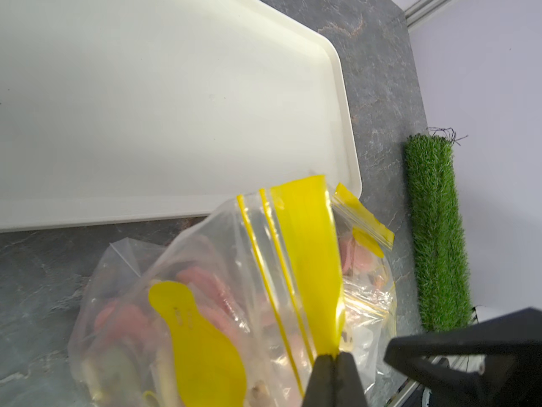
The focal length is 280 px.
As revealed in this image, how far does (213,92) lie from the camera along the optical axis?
0.301m

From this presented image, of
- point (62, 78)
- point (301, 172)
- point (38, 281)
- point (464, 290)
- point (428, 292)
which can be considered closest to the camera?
point (38, 281)

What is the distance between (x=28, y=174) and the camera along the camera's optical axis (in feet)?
0.705

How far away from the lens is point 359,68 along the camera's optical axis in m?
0.484

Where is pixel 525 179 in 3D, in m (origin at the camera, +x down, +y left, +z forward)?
(-0.049, -0.552, 0.526)

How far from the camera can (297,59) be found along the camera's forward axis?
0.381 metres

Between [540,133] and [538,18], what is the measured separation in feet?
0.718

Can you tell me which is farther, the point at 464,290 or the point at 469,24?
the point at 469,24

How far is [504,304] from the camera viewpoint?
0.575 metres

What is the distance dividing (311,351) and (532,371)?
100 mm

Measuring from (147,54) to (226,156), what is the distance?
0.100 m

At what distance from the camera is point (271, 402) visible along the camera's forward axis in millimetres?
101

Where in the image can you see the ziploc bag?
(199, 266)

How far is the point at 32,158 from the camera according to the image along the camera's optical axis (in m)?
0.218

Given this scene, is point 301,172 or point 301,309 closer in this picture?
point 301,309

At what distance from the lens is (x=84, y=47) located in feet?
0.808

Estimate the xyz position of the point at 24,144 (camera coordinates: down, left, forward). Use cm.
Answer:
(-3.5, 15.2, 21.7)

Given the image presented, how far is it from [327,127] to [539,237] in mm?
536
